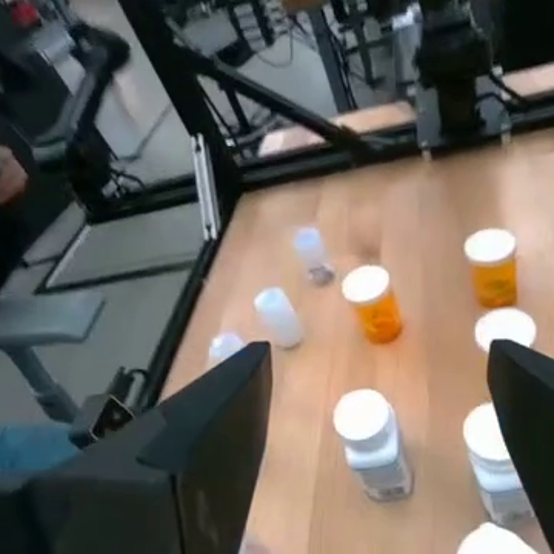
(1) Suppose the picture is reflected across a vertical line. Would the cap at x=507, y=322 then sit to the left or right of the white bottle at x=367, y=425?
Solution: Left.
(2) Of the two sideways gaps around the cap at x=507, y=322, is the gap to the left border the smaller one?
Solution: No.
